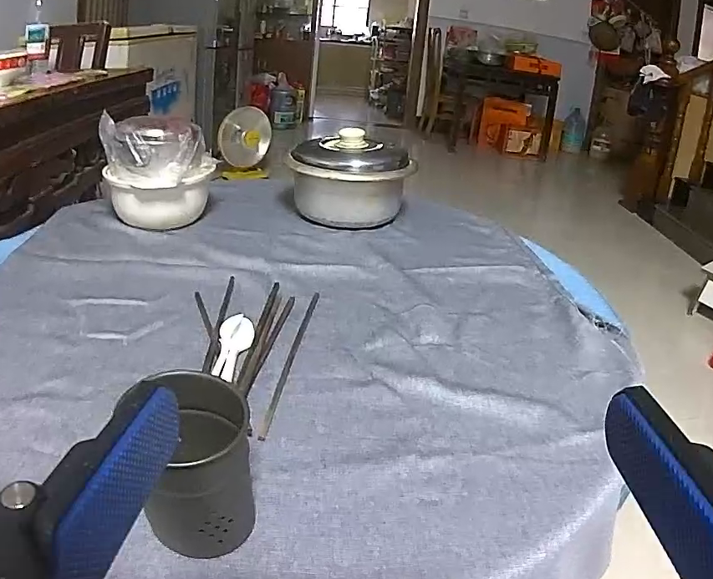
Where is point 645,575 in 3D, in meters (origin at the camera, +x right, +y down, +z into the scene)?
(0.587, 0.623, 0.834)

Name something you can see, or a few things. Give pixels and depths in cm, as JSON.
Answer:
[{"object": "round table", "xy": [464, 449], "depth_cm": 40.5}]

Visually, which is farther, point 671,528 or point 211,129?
point 211,129

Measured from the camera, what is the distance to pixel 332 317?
1.885ft

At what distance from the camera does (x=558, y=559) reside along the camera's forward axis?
0.319m

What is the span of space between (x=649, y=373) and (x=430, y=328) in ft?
4.300

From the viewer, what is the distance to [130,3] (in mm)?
2693

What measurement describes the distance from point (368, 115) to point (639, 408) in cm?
518.4

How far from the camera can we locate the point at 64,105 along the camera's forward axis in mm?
770

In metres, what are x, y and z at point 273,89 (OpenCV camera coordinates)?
(-0.762, -1.773, 4.326)

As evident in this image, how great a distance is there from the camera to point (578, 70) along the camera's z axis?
176.71 inches

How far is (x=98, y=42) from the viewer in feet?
4.505

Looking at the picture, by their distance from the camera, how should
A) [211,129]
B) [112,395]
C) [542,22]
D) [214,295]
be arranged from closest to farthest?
[112,395] < [214,295] < [211,129] < [542,22]

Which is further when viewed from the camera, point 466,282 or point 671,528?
point 466,282

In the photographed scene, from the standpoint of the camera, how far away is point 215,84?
2.998m

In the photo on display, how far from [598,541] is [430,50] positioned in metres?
4.877

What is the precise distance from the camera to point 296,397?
1.485 ft

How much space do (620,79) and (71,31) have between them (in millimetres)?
4971
